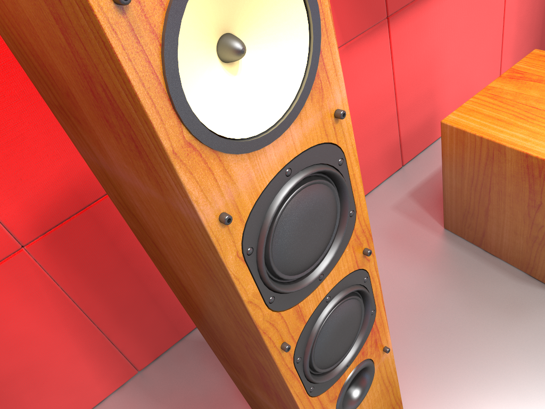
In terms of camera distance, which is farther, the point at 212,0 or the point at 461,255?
the point at 461,255

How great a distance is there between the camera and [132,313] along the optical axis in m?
1.13

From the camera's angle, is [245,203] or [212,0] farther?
[245,203]

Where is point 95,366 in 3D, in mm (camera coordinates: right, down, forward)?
(-425, 389, 1133)

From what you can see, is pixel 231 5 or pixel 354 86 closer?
pixel 231 5

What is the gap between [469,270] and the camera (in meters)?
1.19

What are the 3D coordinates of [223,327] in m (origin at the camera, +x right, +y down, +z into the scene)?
(-0.06, 0.16, 0.62)

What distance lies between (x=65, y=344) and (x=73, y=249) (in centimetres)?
24

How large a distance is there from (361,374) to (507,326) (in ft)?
1.58

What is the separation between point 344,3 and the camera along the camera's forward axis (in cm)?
110

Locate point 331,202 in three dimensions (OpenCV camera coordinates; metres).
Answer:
(0.06, 0.00, 0.51)

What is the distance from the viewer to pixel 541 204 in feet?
3.21

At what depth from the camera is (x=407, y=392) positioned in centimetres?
101

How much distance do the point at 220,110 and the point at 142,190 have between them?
0.13 m

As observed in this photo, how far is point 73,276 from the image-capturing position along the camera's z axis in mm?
993

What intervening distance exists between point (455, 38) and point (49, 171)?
1.18 m

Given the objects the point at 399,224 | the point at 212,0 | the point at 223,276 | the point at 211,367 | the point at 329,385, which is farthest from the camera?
the point at 399,224

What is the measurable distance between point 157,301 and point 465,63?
117 centimetres

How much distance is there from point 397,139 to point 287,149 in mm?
1089

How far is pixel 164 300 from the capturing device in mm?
1173

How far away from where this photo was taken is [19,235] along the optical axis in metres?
0.89

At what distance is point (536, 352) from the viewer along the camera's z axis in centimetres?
100

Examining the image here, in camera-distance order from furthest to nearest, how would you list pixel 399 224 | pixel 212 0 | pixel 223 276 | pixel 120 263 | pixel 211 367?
1. pixel 399 224
2. pixel 211 367
3. pixel 120 263
4. pixel 223 276
5. pixel 212 0
